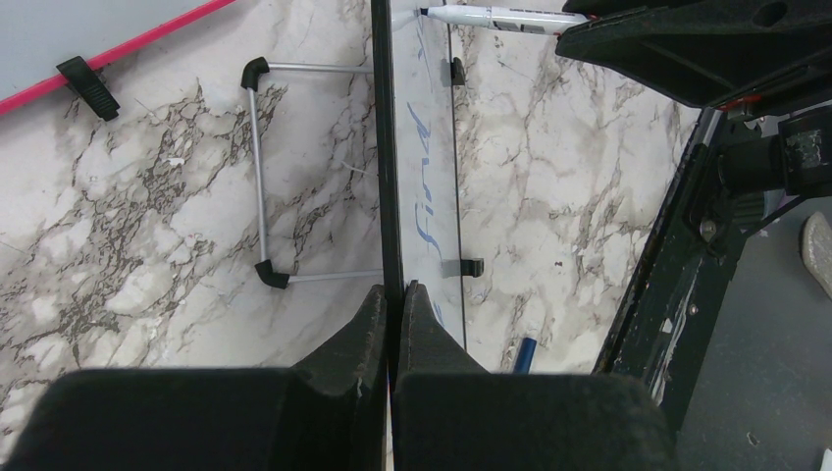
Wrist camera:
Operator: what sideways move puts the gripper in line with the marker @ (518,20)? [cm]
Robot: 5.3 right
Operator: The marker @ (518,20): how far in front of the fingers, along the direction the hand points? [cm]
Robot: 11.9
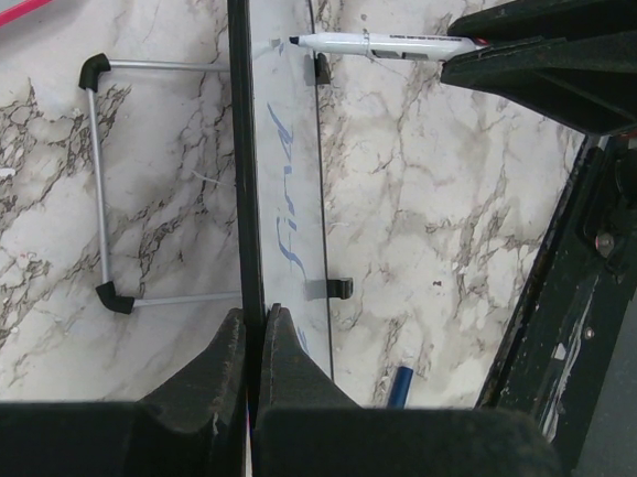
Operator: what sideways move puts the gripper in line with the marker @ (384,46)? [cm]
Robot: 5.0 right
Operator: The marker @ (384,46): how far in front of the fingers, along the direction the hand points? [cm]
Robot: 11.4
